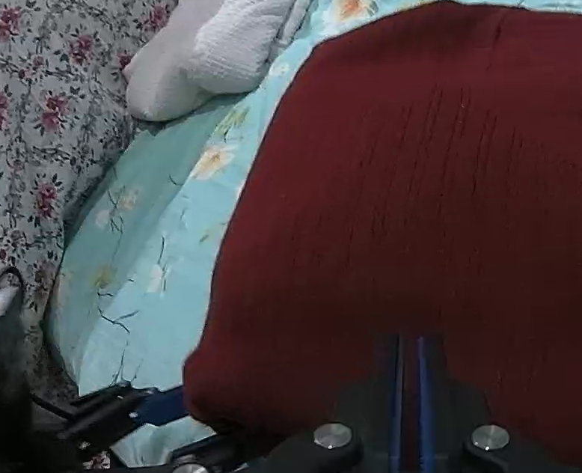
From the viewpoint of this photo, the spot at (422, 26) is 241 mm away.
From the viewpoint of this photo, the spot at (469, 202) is 140 mm away.
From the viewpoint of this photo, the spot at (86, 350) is 454 mm away.
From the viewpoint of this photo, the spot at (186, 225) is 442 mm away.
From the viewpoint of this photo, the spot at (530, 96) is 157 mm away.
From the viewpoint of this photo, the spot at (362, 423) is 85 mm away.
